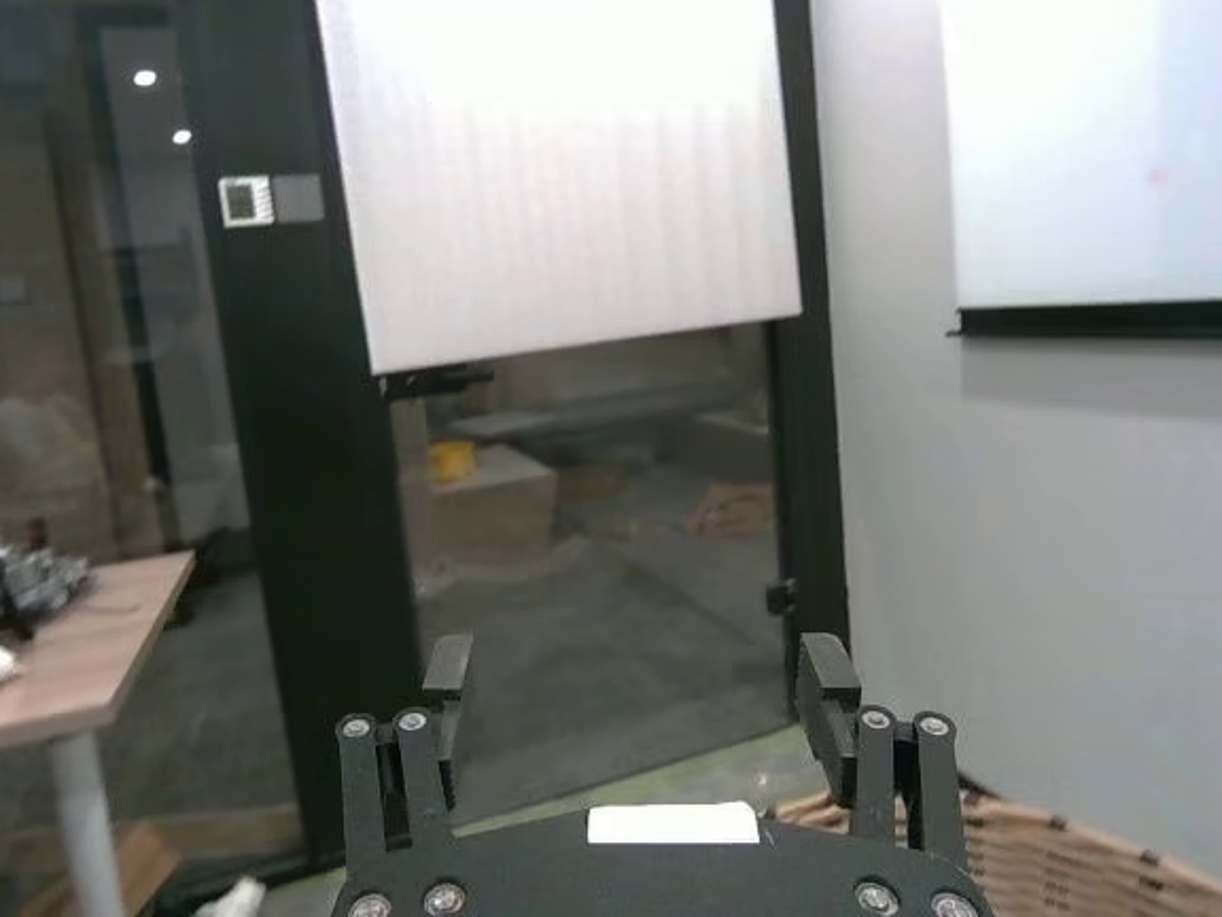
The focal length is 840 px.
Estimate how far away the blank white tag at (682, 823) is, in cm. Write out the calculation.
Physical span ≈ 2.2 cm
Edge pixels: (588, 823), (756, 823)
Apparent span = 756 - 588 = 168 px
Distance = focal length * physical span / apparent span = 840 * 2.2 / 168 = 11.0 cm
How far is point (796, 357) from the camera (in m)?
1.94
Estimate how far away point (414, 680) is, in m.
1.74
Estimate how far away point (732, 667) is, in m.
2.04
